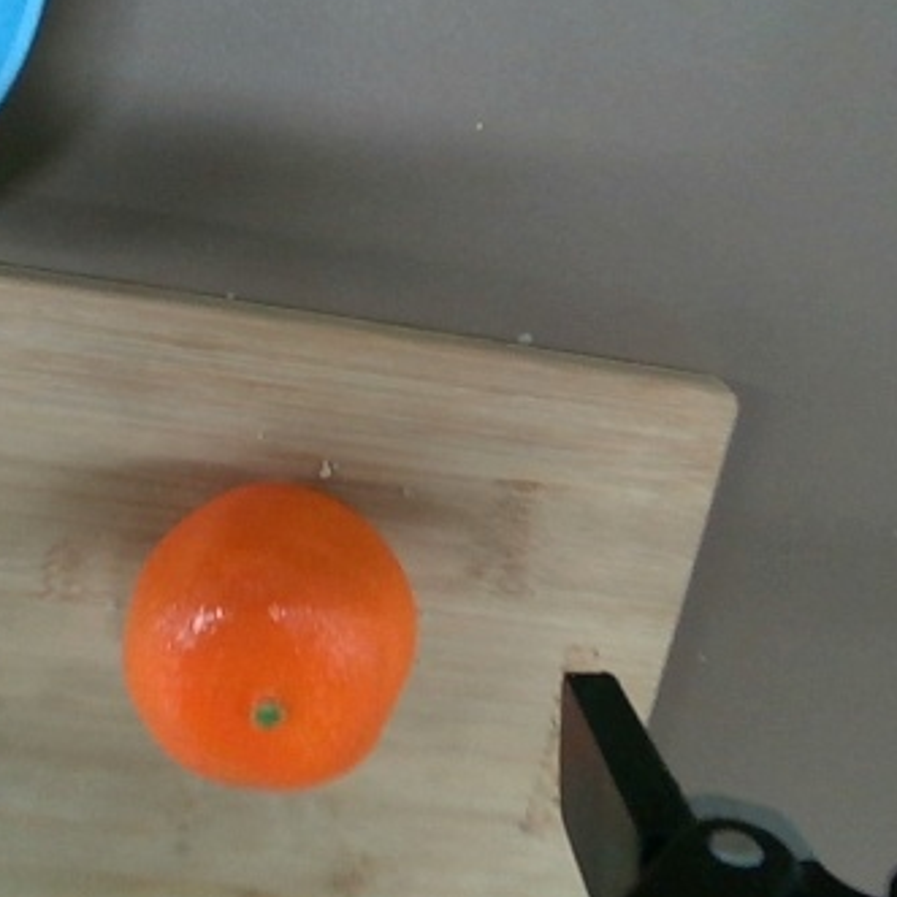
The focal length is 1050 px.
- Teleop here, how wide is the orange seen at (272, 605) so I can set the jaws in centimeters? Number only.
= 7.0
